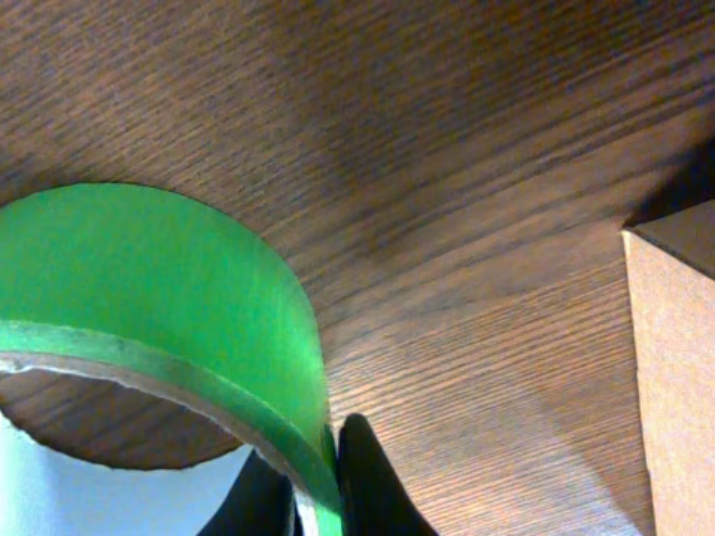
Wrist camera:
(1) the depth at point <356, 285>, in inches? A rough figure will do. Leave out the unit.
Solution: 4
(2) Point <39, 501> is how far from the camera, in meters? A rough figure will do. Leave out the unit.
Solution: 0.11
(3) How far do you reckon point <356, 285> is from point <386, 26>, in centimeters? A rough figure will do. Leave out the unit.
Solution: 5
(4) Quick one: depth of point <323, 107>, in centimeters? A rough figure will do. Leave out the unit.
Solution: 10
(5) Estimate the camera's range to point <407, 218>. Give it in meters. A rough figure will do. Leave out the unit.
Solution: 0.11
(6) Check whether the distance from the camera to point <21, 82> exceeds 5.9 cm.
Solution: Yes
